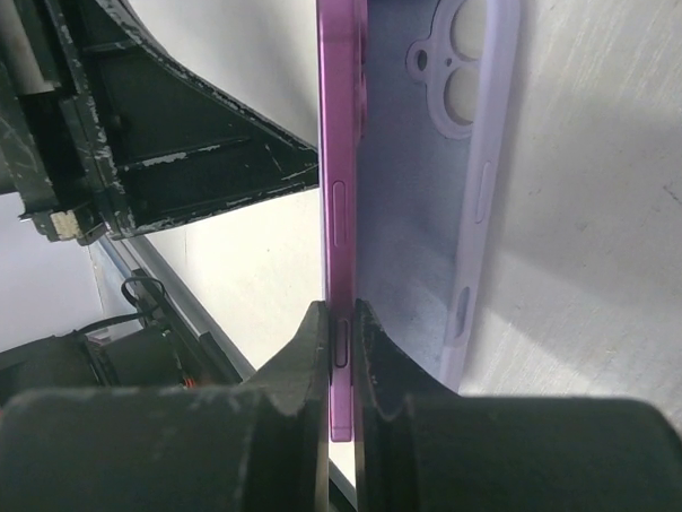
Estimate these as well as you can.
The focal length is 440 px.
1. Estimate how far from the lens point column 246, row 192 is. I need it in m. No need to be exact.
0.17 m.
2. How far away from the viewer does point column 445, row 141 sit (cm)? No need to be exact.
14 cm.
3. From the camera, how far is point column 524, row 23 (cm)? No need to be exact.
11 cm.
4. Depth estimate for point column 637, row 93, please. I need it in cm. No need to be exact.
10 cm.
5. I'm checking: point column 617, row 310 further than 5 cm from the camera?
Yes.
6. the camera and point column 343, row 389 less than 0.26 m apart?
Yes.
